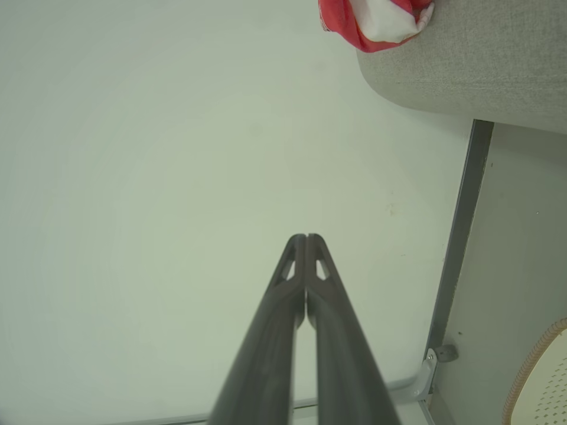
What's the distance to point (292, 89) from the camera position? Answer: It's about 53.7cm away.
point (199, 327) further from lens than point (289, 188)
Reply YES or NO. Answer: YES
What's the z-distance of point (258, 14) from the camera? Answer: Roughly 48.9cm from the viewpoint.
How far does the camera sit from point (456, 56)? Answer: 20.2cm, roughly.
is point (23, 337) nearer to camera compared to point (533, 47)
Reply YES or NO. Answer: NO
